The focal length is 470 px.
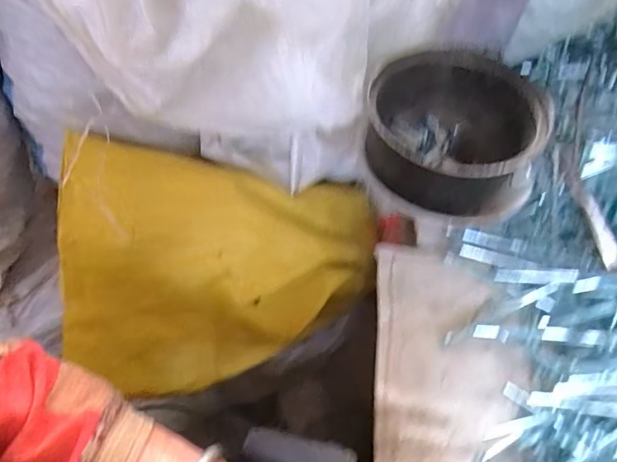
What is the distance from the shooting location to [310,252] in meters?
0.54

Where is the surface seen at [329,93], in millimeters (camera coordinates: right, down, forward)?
(23, -148, 508)

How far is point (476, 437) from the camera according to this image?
40.6 cm

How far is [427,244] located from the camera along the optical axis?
53.1 centimetres

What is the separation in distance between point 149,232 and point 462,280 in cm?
32.7

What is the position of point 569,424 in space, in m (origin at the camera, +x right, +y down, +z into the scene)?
(0.217, 0.162, 0.406)

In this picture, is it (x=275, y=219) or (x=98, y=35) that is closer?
(x=98, y=35)

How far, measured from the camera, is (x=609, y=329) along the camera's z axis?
447 mm

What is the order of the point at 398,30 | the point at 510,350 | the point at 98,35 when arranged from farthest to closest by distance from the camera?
the point at 398,30 > the point at 510,350 > the point at 98,35

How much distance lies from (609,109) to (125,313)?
0.69m

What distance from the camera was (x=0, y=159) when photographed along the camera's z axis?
0.56 meters

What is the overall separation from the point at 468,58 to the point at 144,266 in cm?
41.9

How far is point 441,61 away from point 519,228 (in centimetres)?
20.7

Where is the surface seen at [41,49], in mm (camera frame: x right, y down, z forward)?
(-262, -179, 448)

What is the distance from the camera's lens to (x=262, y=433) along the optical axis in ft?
1.05

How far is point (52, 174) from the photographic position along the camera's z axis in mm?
595

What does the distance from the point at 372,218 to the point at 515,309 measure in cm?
22.3

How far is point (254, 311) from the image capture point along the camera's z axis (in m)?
0.51

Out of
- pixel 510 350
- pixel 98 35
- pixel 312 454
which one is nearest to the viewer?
pixel 312 454

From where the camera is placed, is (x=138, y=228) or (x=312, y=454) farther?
(x=138, y=228)

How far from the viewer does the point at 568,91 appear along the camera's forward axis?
27.45 inches

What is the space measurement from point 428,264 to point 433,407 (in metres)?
0.16
